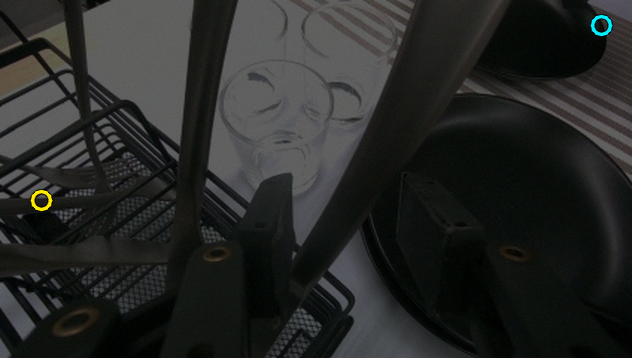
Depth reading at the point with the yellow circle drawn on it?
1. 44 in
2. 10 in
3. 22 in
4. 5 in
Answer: 4
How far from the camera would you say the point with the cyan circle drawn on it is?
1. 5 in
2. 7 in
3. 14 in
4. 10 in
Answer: 3
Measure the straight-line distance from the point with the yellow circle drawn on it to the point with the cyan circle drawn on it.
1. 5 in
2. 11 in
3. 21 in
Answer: 3
